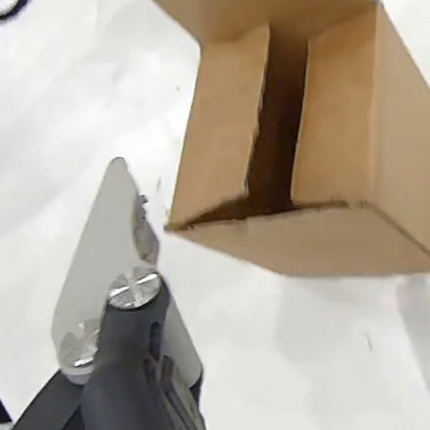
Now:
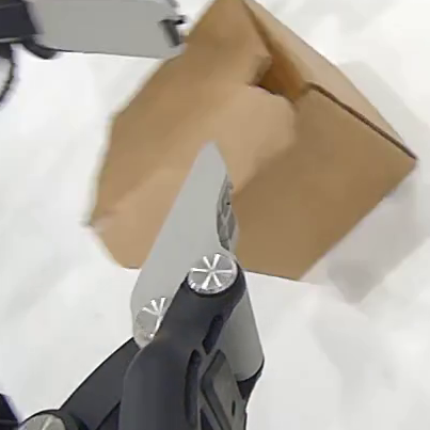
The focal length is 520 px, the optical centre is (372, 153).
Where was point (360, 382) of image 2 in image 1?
[342, 335]
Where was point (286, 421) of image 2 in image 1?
[266, 369]
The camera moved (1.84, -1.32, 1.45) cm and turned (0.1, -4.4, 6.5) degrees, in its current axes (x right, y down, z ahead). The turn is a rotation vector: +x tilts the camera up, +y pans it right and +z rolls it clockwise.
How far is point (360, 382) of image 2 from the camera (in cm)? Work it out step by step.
In image 1: (342, 335)
Lens distortion: small
With the camera's turn undone = (342, 335) rotated by (-0.1, 4.4, -6.5) degrees = (403, 336)
Disparity in y = 336 - 382 = -46 px
Pixels from centre = 336 - 153 = 183 px
Depth = (focal length · move down - pixels from centre · move ahead) / disparity = (520 · (-1.32) - 183 · 1.45) / (-46) = (-686.4 - 265.35) / (-46) = -951.75 / (-46) = 20.7 cm
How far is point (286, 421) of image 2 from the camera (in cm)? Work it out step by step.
In image 1: (266, 369)
Lens distortion: small
With the camera's turn undone = (266, 369) rotated by (-0.1, 4.4, -6.5) degrees = (332, 376)
Disparity in x = 332 - 286 = 46 px
Pixels from centre = 332 - 372 = -40 px
Depth = (focal length · move right - pixels from centre · move ahead) / disparity = (520 · 1.84 - (-40) · 1.45) / 46 = (956.8 - (-58)) / 46 = 1014.8 / 46 = 22.1 cm
